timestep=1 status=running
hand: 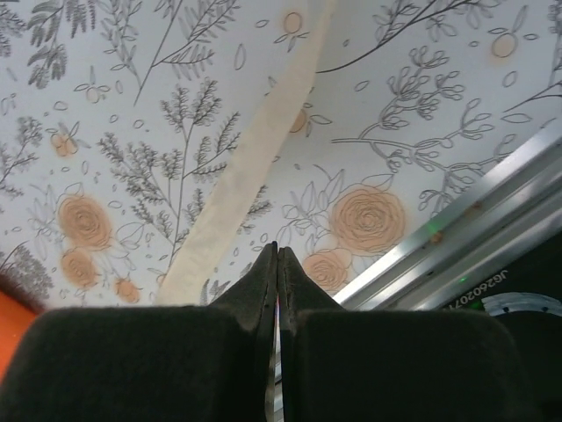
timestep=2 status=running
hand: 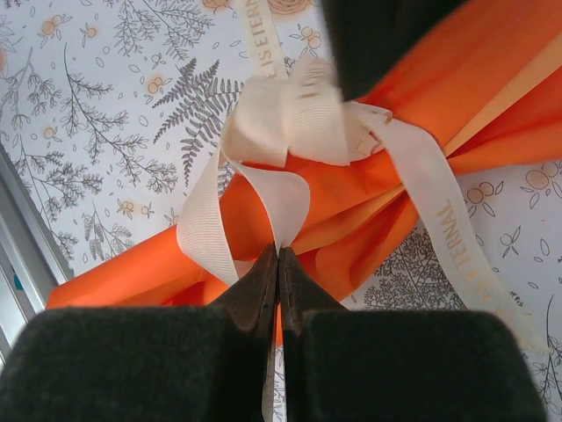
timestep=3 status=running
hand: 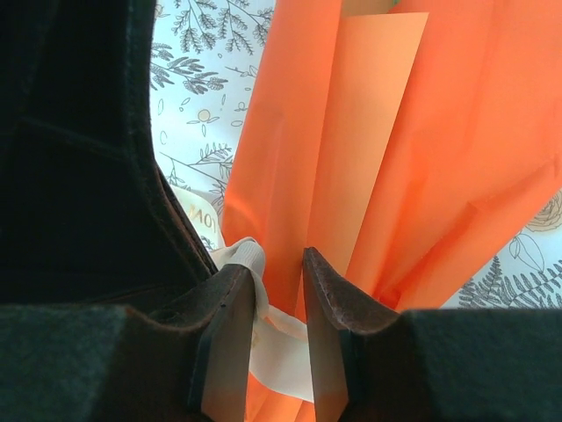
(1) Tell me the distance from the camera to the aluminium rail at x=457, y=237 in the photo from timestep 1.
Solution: 17.9cm
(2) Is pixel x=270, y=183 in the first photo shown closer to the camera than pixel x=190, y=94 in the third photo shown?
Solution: Yes
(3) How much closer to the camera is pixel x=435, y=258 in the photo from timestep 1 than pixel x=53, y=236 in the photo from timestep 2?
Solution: 7.6cm
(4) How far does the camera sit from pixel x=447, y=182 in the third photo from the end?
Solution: 16.8cm
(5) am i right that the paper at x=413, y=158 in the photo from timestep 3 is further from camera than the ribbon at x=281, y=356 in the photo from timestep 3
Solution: Yes
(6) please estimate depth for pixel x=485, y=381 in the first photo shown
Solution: 3.0cm
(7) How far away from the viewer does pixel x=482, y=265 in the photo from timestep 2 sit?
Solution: 19.7cm
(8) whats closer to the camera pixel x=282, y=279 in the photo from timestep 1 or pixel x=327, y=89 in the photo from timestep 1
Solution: Pixel x=282, y=279 in the photo from timestep 1
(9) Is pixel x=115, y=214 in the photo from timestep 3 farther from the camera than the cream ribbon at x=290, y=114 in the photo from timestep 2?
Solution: No
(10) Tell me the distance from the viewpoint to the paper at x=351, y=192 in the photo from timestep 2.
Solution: 15.8cm
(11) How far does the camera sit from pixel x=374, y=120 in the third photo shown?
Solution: 16.8cm
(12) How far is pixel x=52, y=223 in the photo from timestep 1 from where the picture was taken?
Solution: 23.3cm
